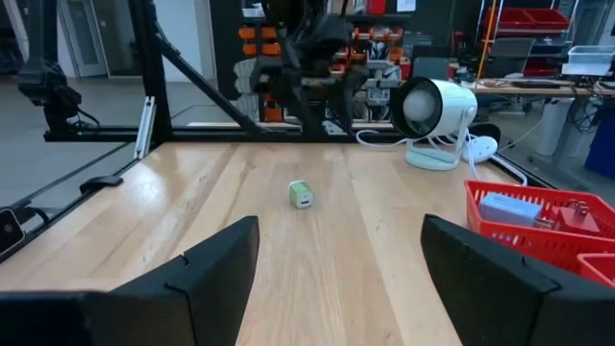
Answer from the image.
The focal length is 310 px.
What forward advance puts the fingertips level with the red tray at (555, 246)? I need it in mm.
166mm
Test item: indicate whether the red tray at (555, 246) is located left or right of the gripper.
right
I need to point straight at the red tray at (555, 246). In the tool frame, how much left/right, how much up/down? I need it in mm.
235mm right, 120mm down
